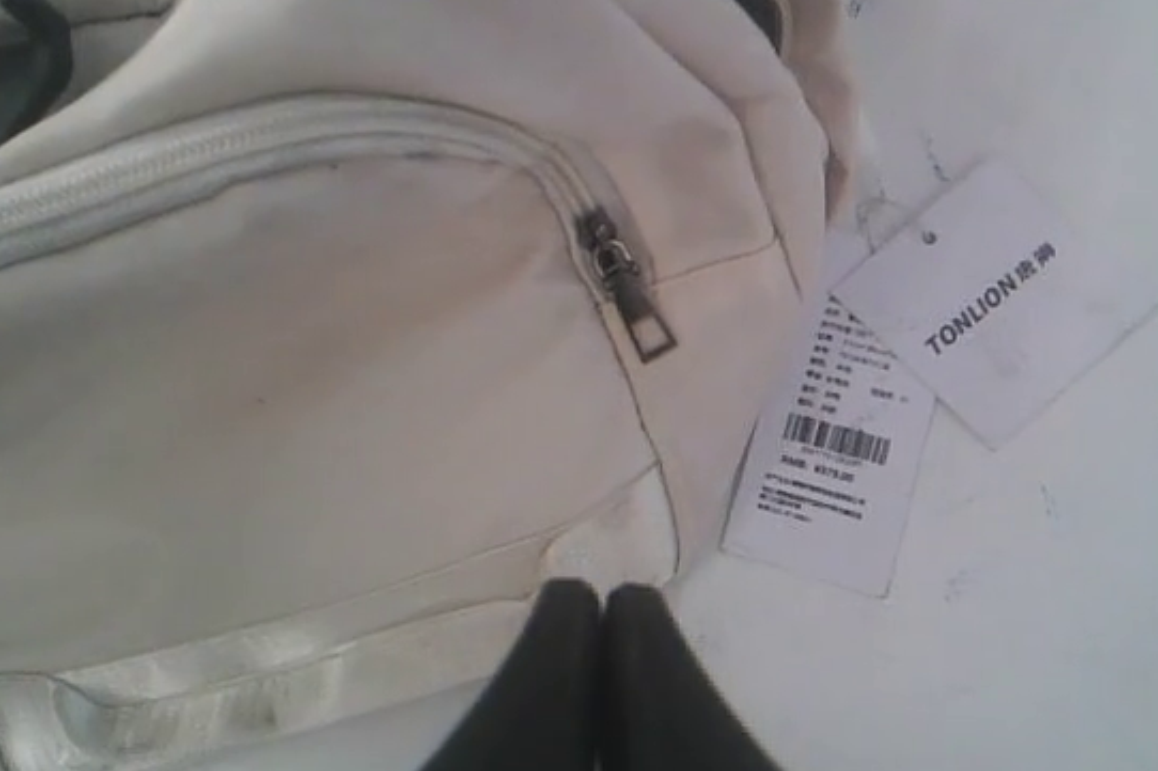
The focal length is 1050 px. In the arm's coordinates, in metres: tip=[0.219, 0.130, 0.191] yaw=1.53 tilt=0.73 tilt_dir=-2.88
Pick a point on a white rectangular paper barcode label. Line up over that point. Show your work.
White rectangular paper barcode label: at (830, 462)
Where the gripper would land: (753, 717)
Gap right in the picture ≈ 0.024 m
Gap up in the picture ≈ 0.072 m
Picture right, in the arm's axes = (cos(yaw), sin(yaw)) = (cos(1.53), sin(1.53)) = (0.041, 0.999)
Picture up, in the arm's axes = (-sin(yaw), cos(yaw)) = (-0.999, 0.041)
Move = gap right · picture right + gap up · picture up = 0.024 · (0.041, 0.999) + 0.072 · (-0.999, 0.041) = (-0.071, 0.027) m
Target = tip + move = (0.219, 0.130) + (-0.071, 0.027) = (0.148, 0.157) m
Distance to move = √((-0.071)² + 0.027²) = 0.076 m
Lined up already (within 0.02 m)? 0.076 ≥ 0.02, so no
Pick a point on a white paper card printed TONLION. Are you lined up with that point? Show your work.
White paper card printed TONLION: at (1000, 302)
Where the gripper would land: (753, 717)
Gap right in the picture ≈ 0.077 m
Gap up in the picture ≈ 0.120 m
Picture right, in the arm's axes = (cos(yaw), sin(yaw)) = (cos(1.53), sin(1.53)) = (0.041, 0.999)
Picture up, in the arm's axes = (-sin(yaw), cos(yaw)) = (-0.999, 0.041)
Move = gap right · picture right + gap up · picture up = 0.077 · (0.041, 0.999) + 0.120 · (-0.999, 0.041) = (-0.117, 0.082) m
Target = tip + move = (0.219, 0.130) + (-0.117, 0.082) = (0.102, 0.212) m
Distance to move = √((-0.117)² + 0.082²) = 0.143 m
Lined up (within 0.02 m)? 0.143 ≥ 0.02, so no
